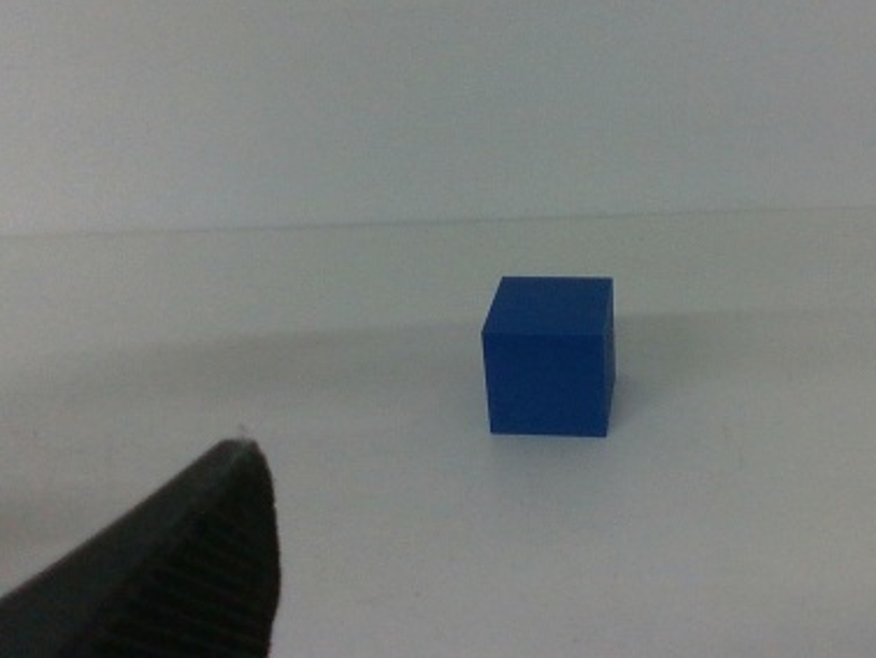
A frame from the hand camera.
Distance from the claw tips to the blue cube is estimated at 308 millimetres.
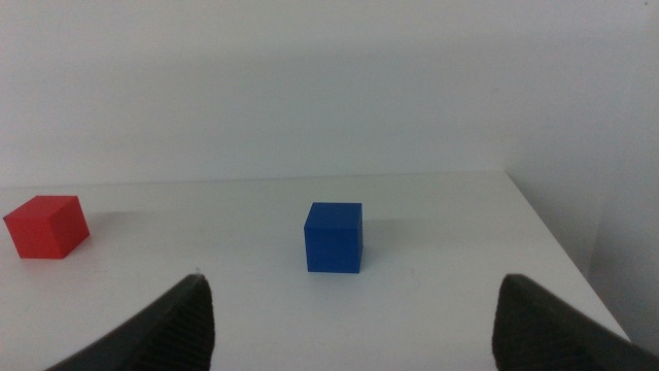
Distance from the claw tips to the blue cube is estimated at 308 millimetres.
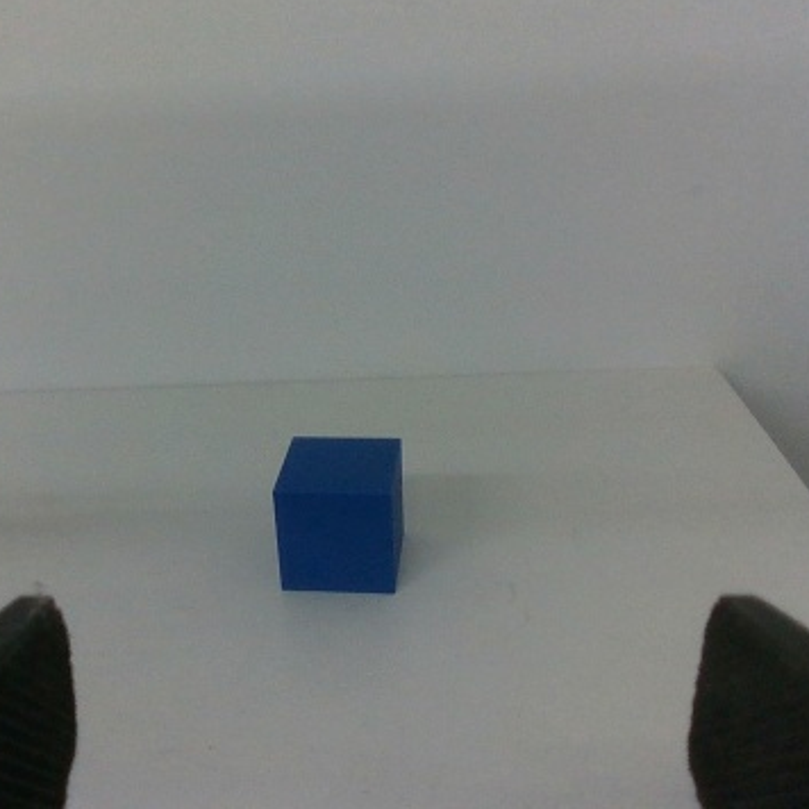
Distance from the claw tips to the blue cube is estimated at 306 millimetres.
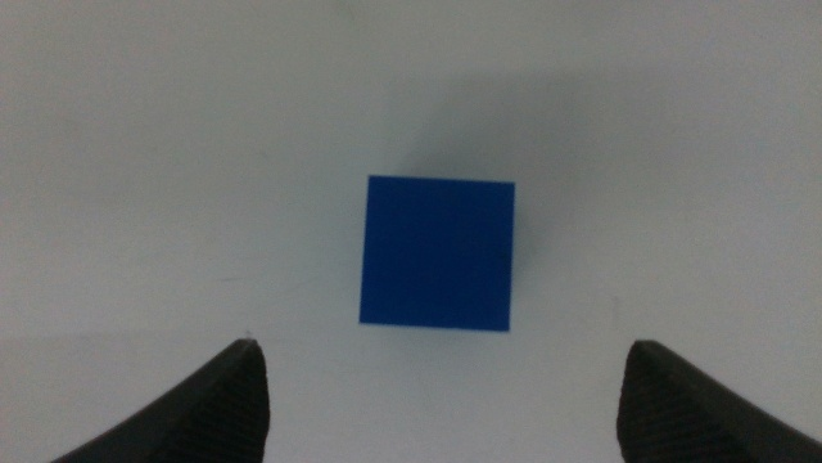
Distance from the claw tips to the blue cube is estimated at 73 millimetres.
